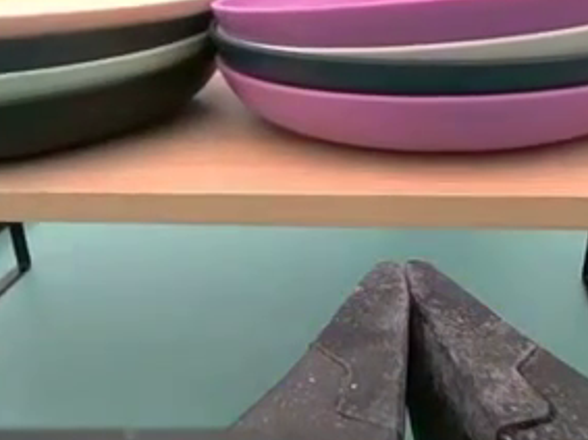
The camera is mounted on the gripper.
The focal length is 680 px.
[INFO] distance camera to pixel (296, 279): 45 cm
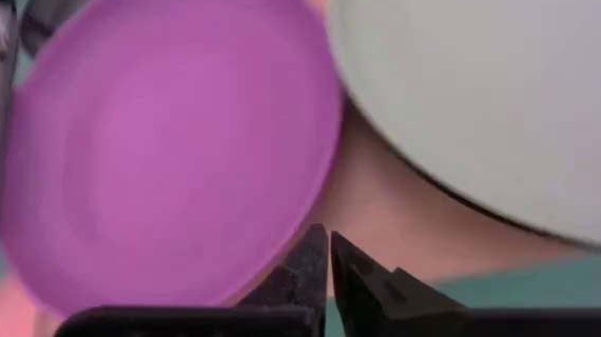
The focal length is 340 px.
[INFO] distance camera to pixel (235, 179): 17 cm
